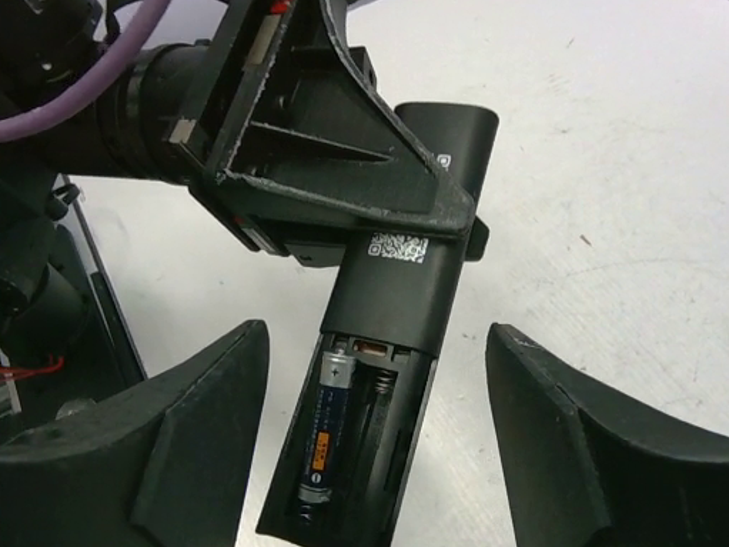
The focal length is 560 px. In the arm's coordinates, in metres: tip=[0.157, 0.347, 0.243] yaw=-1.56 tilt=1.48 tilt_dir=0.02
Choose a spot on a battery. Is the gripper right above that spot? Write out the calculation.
Battery: at (337, 370)
Where the gripper would land: (381, 365)
Offset right in the picture ≈ -0.012 m
Offset up in the picture ≈ -0.002 m
Picture right, in the arm's axes = (cos(yaw), sin(yaw)) = (cos(-1.56), sin(-1.56)) = (0.011, -1.000)
Picture up, in the arm's axes = (-sin(yaw), cos(yaw)) = (1.000, 0.011)
Move = offset right · picture right + offset up · picture up = -0.012 · (0.011, -1.000) + (-0.002) · (1.000, 0.011) = (-0.002, 0.012) m
New position = tip + move = (0.157, 0.347) + (-0.002, 0.012) = (0.155, 0.359) m
Distance to move = √((-0.002)² + 0.012²) = 0.012 m
Lined up (within 0.02 m)? 0.012 < 0.02, so yes
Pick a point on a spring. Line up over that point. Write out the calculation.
Spring: at (384, 382)
Where the gripper would land: (381, 365)
Offset right in the picture ≈ 0.001 m
Offset up in the picture ≈ -0.004 m
Picture right, in the arm's axes = (cos(yaw), sin(yaw)) = (cos(-1.56), sin(-1.56)) = (0.011, -1.000)
Picture up, in the arm's axes = (-sin(yaw), cos(yaw)) = (1.000, 0.011)
Move = offset right · picture right + offset up · picture up = 0.001 · (0.011, -1.000) + (-0.004) · (1.000, 0.011) = (-0.004, -0.001) m
New position = tip + move = (0.157, 0.347) + (-0.004, -0.001) = (0.153, 0.346) m
Distance to move = √((-0.004)² + (-0.001)²) = 0.004 m
Lined up before moving (within 0.02 m)? 0.004 < 0.02, so yes
